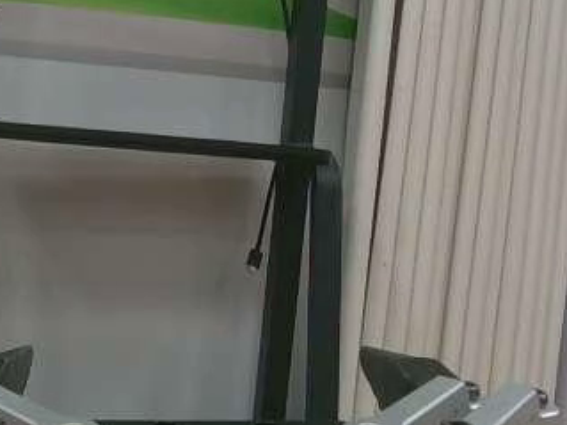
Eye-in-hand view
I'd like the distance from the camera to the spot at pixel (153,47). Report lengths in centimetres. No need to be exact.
110cm
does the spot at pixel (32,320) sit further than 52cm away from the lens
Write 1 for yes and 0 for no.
1
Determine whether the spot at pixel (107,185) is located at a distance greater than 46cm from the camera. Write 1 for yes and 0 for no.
1
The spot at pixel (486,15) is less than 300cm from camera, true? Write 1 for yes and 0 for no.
1
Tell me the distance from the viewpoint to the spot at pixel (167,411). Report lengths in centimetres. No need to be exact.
118cm
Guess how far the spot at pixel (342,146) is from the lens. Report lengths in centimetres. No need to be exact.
121cm
